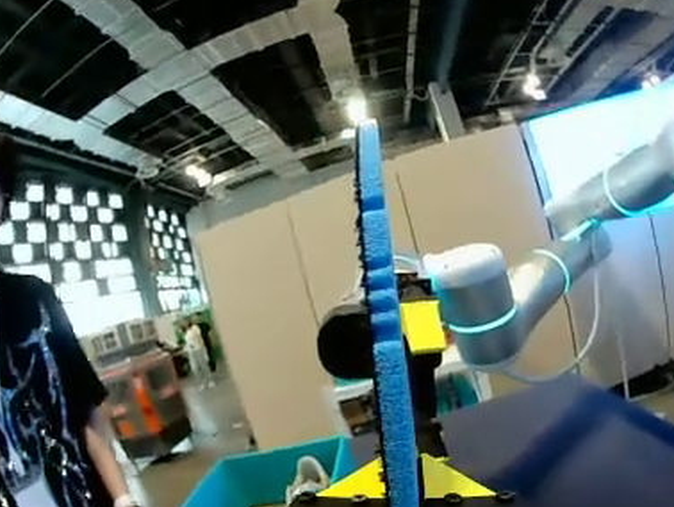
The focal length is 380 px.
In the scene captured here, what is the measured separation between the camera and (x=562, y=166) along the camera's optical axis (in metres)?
1.732

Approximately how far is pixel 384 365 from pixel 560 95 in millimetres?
8103

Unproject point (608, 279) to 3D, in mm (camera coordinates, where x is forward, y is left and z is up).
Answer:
(1880, -1653, -107)

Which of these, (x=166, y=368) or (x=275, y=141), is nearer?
(x=166, y=368)

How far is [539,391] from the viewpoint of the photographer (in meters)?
0.870

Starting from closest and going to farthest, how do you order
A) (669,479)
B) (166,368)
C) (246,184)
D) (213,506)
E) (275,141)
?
(669,479) < (213,506) < (166,368) < (275,141) < (246,184)

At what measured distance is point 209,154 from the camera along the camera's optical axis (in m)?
7.670

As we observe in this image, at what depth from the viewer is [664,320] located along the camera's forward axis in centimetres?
176.4

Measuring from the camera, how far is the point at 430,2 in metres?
4.512

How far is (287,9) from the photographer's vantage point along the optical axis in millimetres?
4153

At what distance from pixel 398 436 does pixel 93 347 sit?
432.9cm

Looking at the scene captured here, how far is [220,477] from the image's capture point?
67.0cm

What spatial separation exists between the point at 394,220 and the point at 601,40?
5.892 m

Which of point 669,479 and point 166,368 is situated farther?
point 166,368

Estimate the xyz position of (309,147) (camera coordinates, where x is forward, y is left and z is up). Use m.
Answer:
(7.635, 0.626, 2.201)

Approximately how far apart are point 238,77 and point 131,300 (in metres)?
4.810

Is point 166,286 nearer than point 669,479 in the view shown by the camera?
No

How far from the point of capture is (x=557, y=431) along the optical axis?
64.0 cm

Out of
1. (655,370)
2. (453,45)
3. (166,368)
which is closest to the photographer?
(655,370)

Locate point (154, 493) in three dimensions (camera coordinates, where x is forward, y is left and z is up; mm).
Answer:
(2633, 1798, -2026)

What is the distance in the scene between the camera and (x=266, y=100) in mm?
6530

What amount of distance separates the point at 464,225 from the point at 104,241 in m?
7.317

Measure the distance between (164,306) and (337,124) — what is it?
521.8cm
